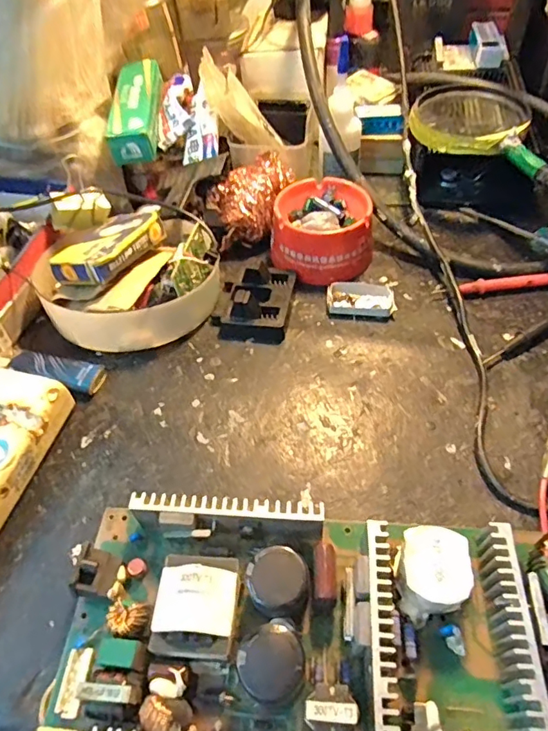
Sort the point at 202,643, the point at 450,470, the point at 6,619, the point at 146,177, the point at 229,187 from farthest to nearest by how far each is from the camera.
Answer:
the point at 146,177 > the point at 229,187 > the point at 450,470 > the point at 6,619 > the point at 202,643

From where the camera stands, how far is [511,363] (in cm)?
35.1

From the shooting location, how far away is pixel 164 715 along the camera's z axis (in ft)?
0.683

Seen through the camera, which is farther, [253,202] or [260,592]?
[253,202]

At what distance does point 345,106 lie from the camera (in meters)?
0.429

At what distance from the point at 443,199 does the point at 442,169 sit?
3.6 cm

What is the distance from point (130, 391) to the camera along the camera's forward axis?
345 mm

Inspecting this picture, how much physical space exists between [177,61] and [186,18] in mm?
39

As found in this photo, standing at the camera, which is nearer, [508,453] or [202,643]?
[202,643]

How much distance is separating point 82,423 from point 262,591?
169 mm

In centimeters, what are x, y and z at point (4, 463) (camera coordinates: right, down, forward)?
(-15.3, 5.6, 28.3)

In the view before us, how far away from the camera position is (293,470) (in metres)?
0.303

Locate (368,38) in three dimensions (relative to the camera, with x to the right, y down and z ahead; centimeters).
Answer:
(9.4, -32.5, 49.4)

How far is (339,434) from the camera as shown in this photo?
0.315m

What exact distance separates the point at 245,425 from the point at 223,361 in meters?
0.059

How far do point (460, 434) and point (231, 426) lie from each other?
14.6cm

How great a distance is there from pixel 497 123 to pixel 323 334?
0.246 meters

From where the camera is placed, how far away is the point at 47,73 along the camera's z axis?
38.0 centimetres

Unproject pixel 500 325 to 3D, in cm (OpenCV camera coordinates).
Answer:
(17.1, -3.0, 37.5)

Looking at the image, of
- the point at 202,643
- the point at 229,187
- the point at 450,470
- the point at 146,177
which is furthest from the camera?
the point at 146,177

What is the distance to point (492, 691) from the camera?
0.225m

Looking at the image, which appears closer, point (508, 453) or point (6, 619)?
point (6, 619)

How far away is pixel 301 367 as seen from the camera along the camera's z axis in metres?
0.354
